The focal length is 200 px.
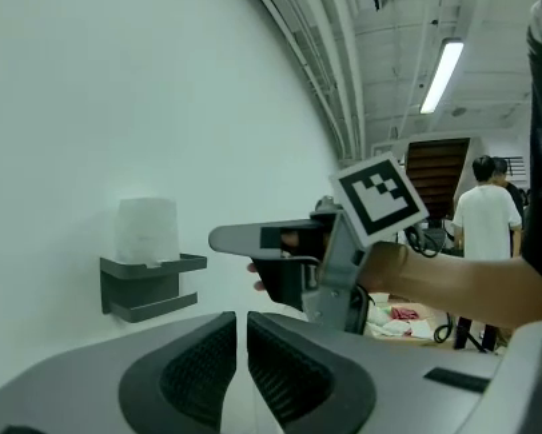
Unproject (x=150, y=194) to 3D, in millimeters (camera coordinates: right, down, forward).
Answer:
(-243, -46, 361)

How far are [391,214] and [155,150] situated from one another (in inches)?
16.76

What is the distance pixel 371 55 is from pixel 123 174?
2.581 metres

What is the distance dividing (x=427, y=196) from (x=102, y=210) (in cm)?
460.1

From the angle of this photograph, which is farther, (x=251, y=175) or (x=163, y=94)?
(x=251, y=175)

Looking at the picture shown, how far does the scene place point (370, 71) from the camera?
6.483 ft

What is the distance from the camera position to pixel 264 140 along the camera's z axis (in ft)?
2.876

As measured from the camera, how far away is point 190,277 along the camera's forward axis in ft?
1.481

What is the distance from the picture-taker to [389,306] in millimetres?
1251

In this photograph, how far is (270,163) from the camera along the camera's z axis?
916 mm

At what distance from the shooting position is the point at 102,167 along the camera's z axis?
26.6 cm

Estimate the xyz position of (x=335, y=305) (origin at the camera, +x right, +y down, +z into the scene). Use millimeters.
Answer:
(52, 69, 153)

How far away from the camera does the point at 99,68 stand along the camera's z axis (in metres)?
0.236

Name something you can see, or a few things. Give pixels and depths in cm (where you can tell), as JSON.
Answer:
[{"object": "toilet paper roll", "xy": [144, 231], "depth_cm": 30.0}, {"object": "holder", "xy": [150, 282]}]

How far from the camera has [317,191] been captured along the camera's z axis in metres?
1.809

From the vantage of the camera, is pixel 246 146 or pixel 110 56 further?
pixel 246 146

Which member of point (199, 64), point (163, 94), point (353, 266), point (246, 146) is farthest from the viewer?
point (246, 146)

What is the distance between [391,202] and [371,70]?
8.851 feet
